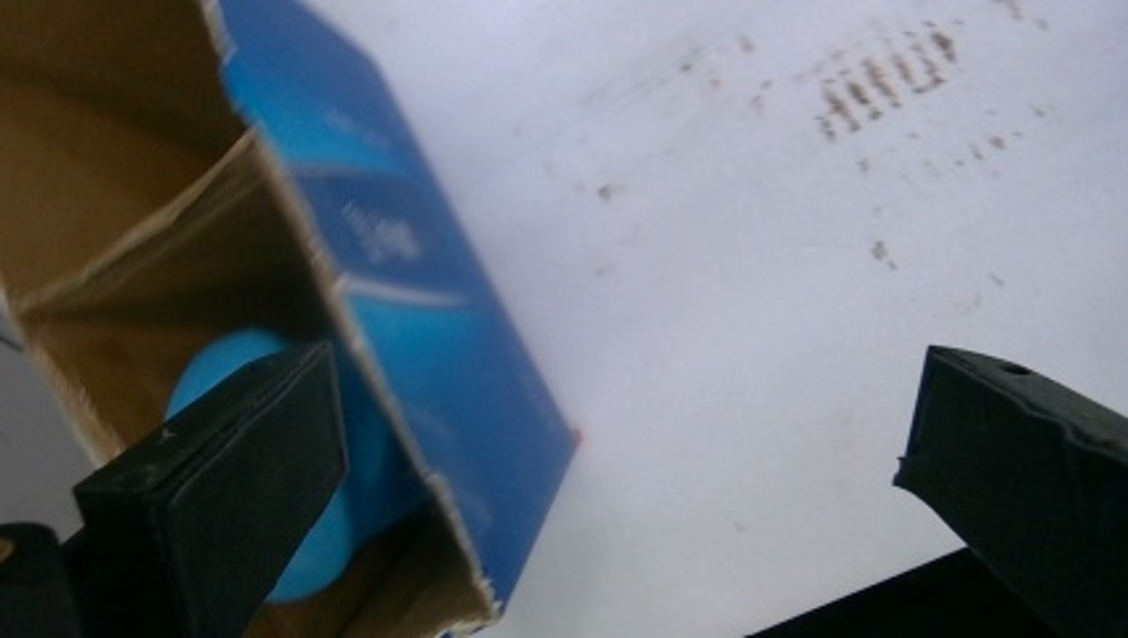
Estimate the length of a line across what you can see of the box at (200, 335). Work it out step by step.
Real size ≈ 17.5 cm
Edge pixels: (68, 406), (446, 205)
Size in pixels = sqrt((446 - 68)^2 + (406 - 205)^2) = 428 px
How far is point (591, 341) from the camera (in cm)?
31.8
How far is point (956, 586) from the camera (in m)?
0.306
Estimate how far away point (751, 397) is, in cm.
31.0
